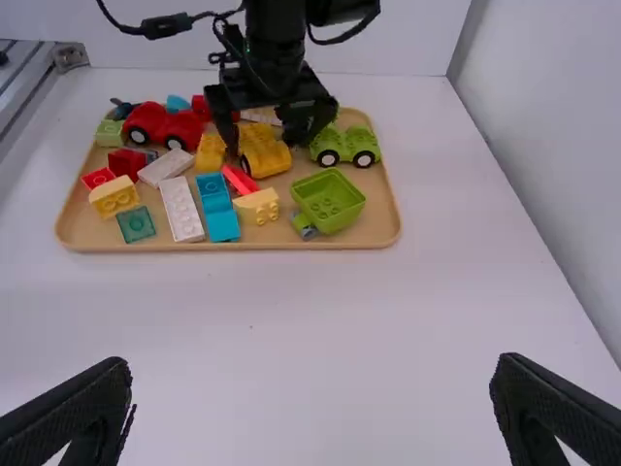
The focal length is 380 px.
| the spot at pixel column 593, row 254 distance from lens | 0.417 m |
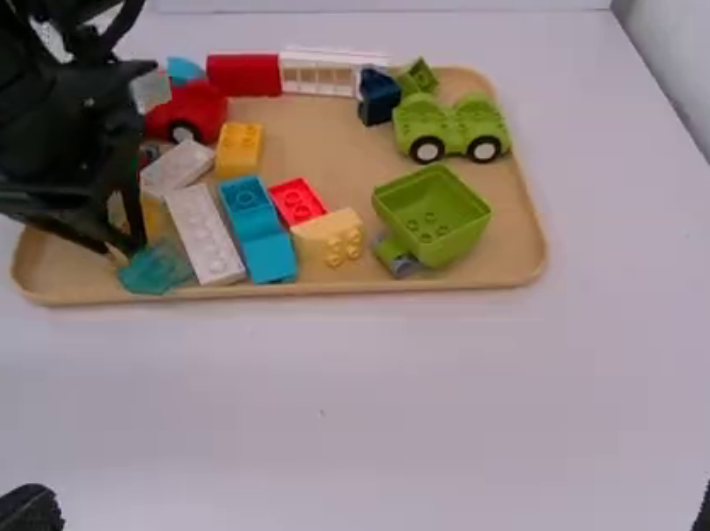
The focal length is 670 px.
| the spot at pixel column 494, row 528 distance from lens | 0.363 m |
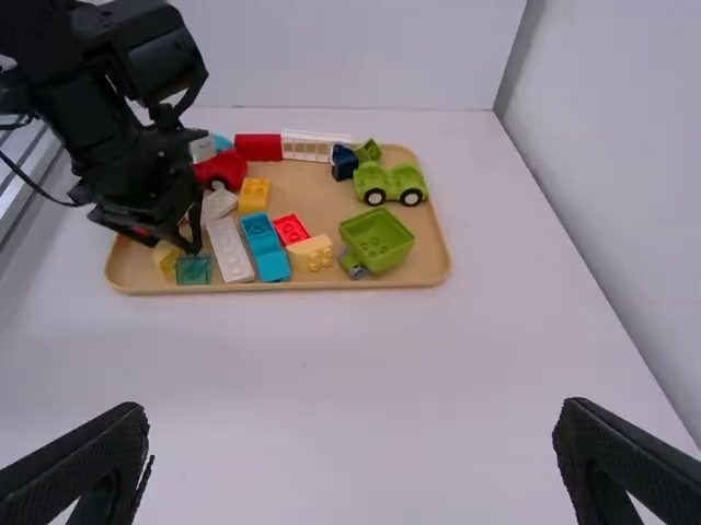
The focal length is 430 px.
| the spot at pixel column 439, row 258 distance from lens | 0.512 m |
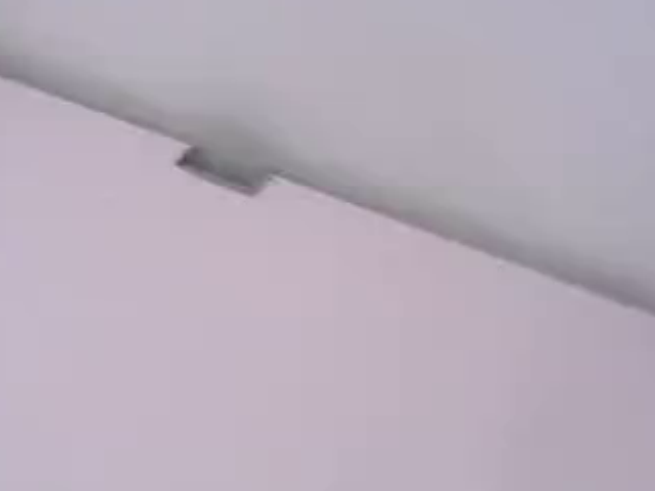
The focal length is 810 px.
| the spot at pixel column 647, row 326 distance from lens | 0.544 m |
